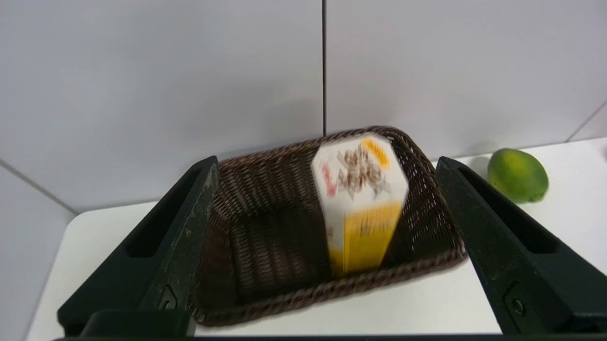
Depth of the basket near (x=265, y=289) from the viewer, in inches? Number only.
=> 15.5
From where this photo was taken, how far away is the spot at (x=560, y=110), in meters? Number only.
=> 0.450
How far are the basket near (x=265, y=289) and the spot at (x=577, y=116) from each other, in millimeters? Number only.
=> 529
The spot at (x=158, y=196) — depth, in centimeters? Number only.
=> 50.7
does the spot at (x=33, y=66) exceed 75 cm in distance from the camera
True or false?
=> False.
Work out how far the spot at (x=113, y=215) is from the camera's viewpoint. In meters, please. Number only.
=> 0.481
